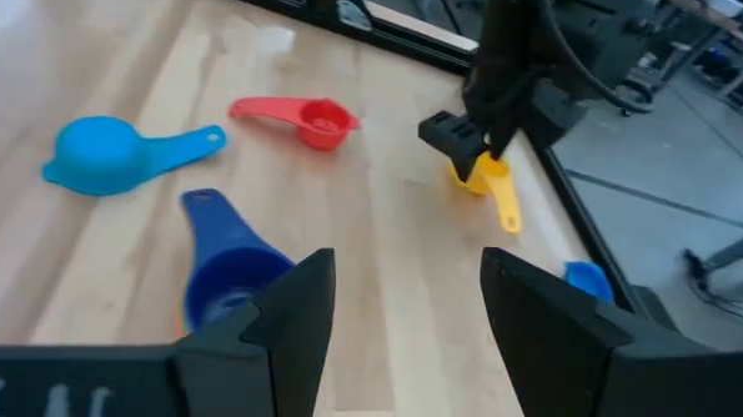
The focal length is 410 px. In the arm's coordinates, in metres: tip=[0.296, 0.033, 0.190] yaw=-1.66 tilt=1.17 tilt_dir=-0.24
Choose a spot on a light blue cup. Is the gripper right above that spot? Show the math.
Light blue cup: pixel (106, 160)
Spot straight below the gripper: below the picture
Gap right in the picture: about -0.159 m
Gap up in the picture: about 0.163 m
Picture right, in the arm's axes = (cos(yaw), sin(yaw)) = (cos(-1.66), sin(-1.66)) = (-0.089, -0.996)
Picture up, in the arm's axes = (-sin(yaw), cos(yaw)) = (0.996, -0.089)
Move = gap right * picture right + gap up * picture up = -0.159 * (-0.089, -0.996) + 0.163 * (0.996, -0.089) = (0.176, 0.144) m
Target = tip + move = (0.296, 0.033) + (0.176, 0.144) = (0.472, 0.177) m
Length of the move = sqrt(0.176^2 + 0.144^2) = 0.227 m
Lined up (within 0.02 m)? 0.227 >= 0.02, so no
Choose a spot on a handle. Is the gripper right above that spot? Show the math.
Handle: pixel (175, 150)
Spot straight below the gripper: below the picture
Gap right in the picture: about -0.125 m
Gap up in the picture: about 0.213 m
Picture right, in the arm's axes = (cos(yaw), sin(yaw)) = (cos(-1.66), sin(-1.66)) = (-0.089, -0.996)
Picture up, in the arm's axes = (-sin(yaw), cos(yaw)) = (0.996, -0.089)
Move = gap right * picture right + gap up * picture up = -0.125 * (-0.089, -0.996) + 0.213 * (0.996, -0.089) = (0.223, 0.106) m
Target = tip + move = (0.296, 0.033) + (0.223, 0.106) = (0.519, 0.139) m
Length of the move = sqrt(0.223^2 + 0.106^2) = 0.247 m
Lined up (within 0.02 m)? 0.247 >= 0.02, so no
